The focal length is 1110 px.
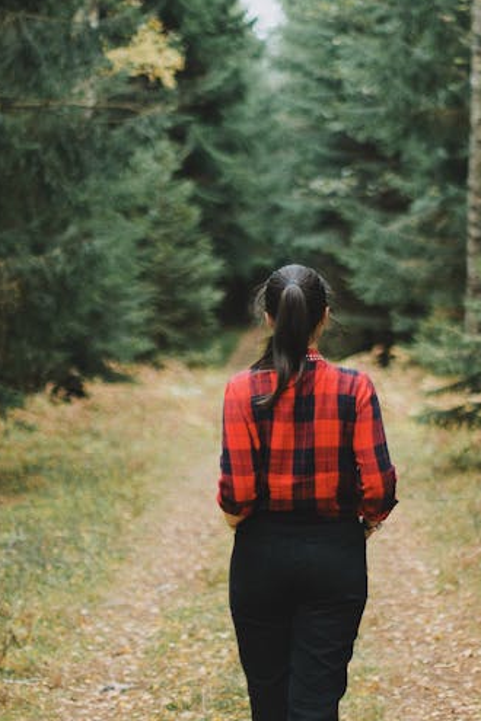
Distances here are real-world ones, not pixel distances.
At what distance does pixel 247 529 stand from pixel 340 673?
0.70 m

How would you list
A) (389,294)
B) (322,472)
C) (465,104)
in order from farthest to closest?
(389,294), (465,104), (322,472)

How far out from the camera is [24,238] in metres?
13.6

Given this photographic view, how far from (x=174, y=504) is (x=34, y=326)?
2.93m

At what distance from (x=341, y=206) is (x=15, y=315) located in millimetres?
18275

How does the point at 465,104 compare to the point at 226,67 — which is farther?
the point at 226,67

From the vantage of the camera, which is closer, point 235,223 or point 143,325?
point 143,325

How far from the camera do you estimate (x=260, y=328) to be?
4.74 meters

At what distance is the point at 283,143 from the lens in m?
39.0

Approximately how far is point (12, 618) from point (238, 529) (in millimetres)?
4519

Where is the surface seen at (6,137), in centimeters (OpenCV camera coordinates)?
(-256, -245, 1217)

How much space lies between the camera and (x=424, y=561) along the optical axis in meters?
10.7

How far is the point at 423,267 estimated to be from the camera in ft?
75.5

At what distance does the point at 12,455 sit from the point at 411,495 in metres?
5.69

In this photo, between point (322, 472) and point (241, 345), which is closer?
point (322, 472)

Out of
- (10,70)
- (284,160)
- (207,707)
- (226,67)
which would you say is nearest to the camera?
(207,707)

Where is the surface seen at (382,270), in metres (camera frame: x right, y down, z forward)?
(3.39, -2.16, 26.23)

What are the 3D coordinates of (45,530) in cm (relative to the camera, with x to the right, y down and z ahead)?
(-198, 173, 1144)

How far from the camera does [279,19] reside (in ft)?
157

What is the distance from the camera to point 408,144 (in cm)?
2350

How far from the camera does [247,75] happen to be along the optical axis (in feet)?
112

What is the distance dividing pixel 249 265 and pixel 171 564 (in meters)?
27.3

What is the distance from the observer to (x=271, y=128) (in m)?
39.3
